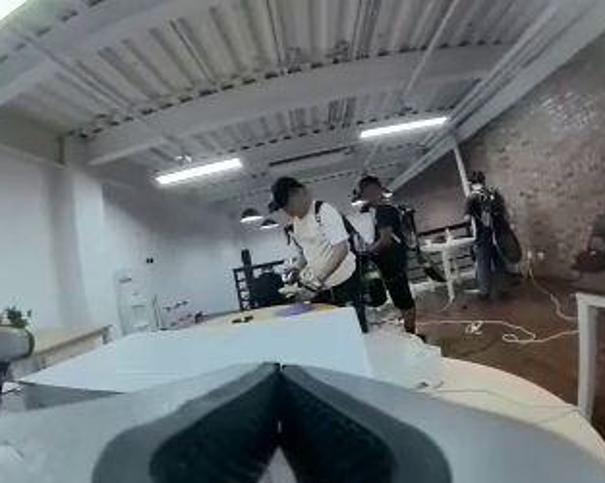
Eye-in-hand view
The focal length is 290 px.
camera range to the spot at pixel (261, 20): 1933 millimeters.
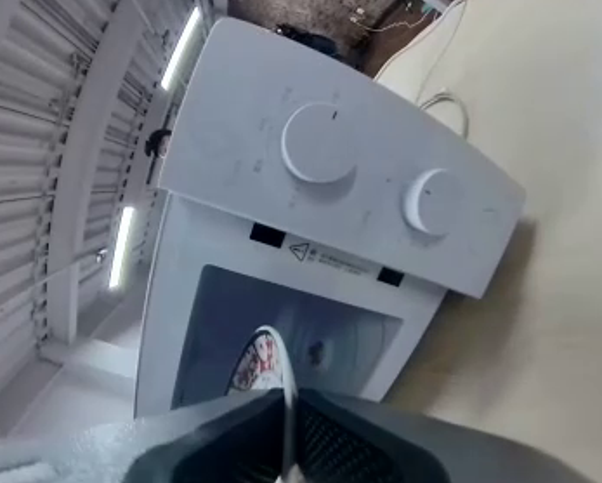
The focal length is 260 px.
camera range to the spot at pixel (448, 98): 324 millimeters.
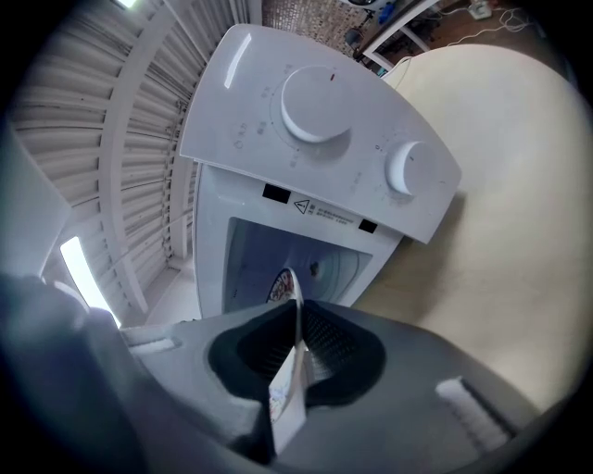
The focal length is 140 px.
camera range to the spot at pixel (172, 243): 2518 millimeters.
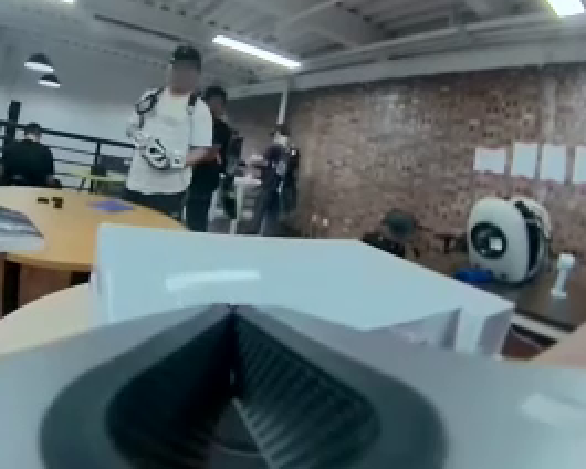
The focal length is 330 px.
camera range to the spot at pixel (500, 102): 2772 millimeters.
